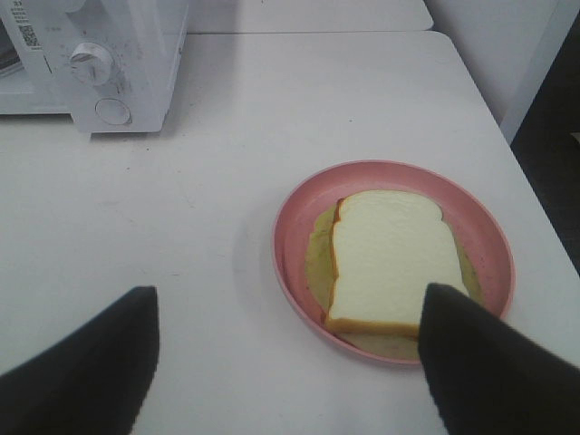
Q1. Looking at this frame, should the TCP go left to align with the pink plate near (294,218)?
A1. No

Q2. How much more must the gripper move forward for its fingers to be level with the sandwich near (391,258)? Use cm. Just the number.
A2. 21.9

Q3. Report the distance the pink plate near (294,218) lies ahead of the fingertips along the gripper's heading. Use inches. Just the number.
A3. 11.7

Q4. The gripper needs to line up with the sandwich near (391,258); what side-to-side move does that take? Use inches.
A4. right 3.4

